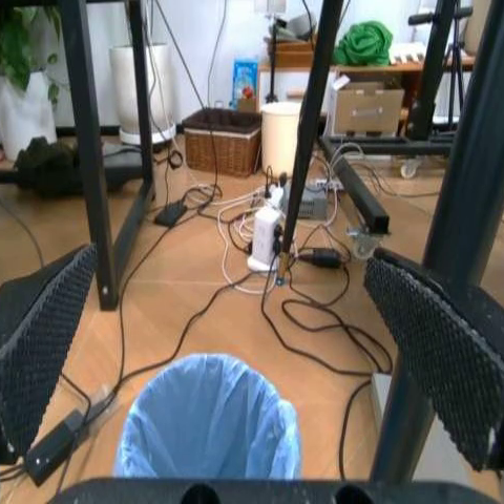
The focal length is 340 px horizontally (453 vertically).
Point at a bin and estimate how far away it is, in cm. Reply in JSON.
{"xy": [209, 421], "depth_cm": 56.3}
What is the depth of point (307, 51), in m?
2.043
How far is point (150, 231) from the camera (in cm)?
143.9
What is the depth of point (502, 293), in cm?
105.9
